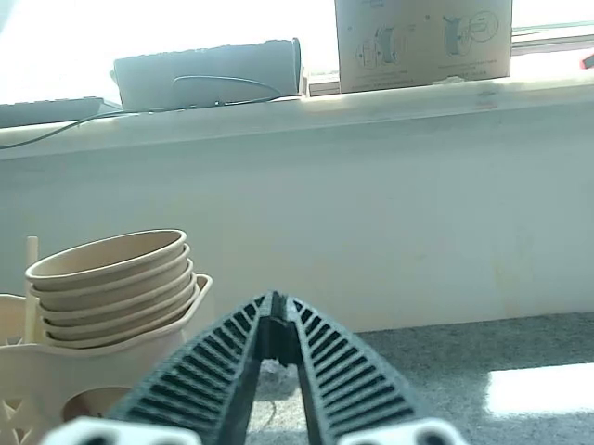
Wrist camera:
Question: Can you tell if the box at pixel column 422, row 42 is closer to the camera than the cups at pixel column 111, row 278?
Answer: no

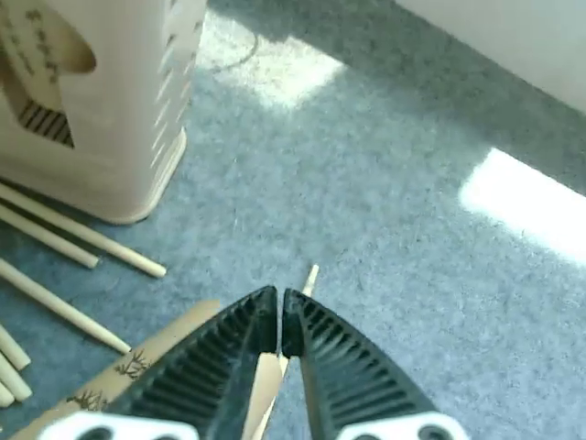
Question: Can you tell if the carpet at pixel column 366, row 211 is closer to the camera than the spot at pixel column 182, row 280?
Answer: no

